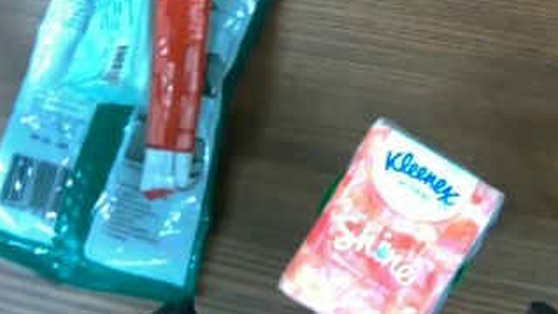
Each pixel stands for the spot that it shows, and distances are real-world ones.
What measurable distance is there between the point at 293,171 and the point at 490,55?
0.420 feet

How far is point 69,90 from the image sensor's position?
1.137ft

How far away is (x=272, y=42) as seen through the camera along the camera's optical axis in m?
0.334

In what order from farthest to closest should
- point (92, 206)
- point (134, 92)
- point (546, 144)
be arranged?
point (92, 206), point (134, 92), point (546, 144)

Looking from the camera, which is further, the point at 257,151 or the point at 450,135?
the point at 257,151

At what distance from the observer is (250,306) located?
0.331 meters

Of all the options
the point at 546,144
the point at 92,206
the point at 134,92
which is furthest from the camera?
the point at 92,206

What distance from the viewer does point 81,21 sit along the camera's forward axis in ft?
1.135

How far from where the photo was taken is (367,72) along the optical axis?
12.53 inches

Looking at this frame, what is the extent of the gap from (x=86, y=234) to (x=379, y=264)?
200 millimetres

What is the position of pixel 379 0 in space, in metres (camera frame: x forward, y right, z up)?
(0.318, 0.058, 0.090)

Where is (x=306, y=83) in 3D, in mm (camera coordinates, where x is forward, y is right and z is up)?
(328, 17, 43)

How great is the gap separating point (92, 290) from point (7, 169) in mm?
85

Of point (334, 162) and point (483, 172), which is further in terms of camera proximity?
point (334, 162)

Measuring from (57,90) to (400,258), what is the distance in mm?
236

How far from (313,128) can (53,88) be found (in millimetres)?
153

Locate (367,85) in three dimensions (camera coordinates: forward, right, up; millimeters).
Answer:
(318, 51, 41)

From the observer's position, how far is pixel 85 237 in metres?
0.343

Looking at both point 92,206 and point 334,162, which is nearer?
point 334,162

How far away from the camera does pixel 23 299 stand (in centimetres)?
36.9

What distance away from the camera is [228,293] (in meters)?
0.335

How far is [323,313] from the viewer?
0.210 metres

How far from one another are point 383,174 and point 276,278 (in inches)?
5.65
